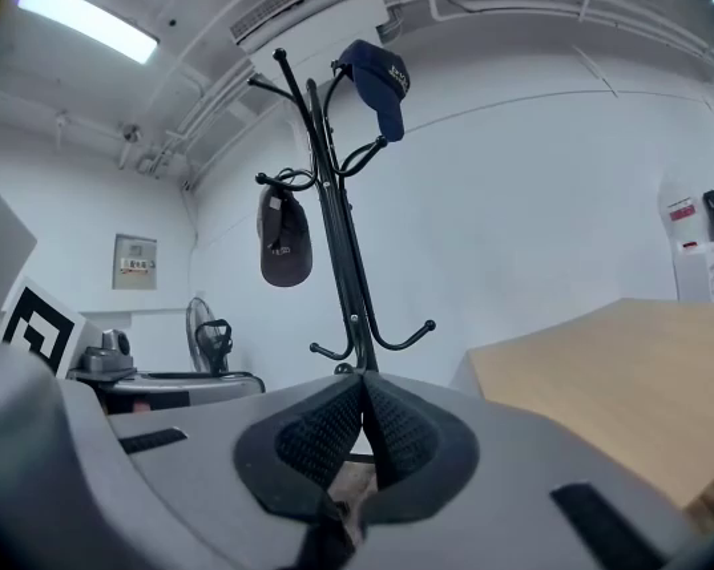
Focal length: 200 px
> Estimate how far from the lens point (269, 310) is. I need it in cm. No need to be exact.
158 cm.
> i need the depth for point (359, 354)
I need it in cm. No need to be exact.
33 cm.
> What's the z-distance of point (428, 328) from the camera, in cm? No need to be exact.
38 cm.
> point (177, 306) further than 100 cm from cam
Yes.
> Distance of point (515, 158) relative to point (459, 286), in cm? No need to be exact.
90 cm.
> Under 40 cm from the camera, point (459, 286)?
No.
